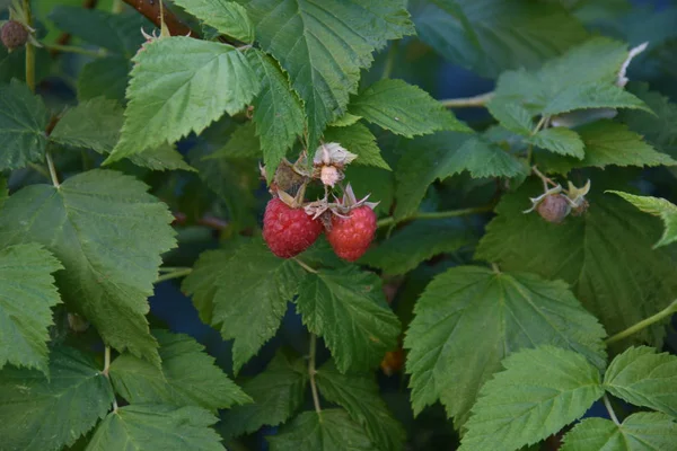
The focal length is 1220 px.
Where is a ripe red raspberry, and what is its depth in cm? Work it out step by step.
Location: (288, 229)
Endpoints: (265, 212), (311, 244)
Size in the image = √((311 − 265)² + (244 − 212)²) = 56 px
Real size ≈ 1.7 cm
Distance = focal length × real size / size in the image = 1220 × 1.7 / 56 = 37.0 cm
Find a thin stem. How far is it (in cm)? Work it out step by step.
Location: (437, 214)
Endpoints: (376, 223), (493, 206)
Size in the image = √((493 − 376)² + (223 − 206)²) = 118 px
Real size ≈ 4.5 cm
Distance = focal length × real size / size in the image = 1220 × 4.5 / 118 = 46.5 cm
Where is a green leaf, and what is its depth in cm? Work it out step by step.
Location: (499, 329)
Endpoints: (409, 356), (578, 302)
Size in the image = √((578 − 409)² + (356 − 302)²) = 177 px
Real size ≈ 6.1 cm
Distance = focal length × real size / size in the image = 1220 × 6.1 / 177 = 42.0 cm
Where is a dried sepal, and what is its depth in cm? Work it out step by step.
Location: (333, 155)
Endpoints: (315, 155), (357, 156)
Size in the image = √((357 − 315)² + (156 − 155)²) = 42 px
Real size ≈ 1.3 cm
Distance = focal length × real size / size in the image = 1220 × 1.3 / 42 = 37.8 cm
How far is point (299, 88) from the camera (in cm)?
35.9
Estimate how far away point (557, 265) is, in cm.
44.3
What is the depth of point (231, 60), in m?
0.35
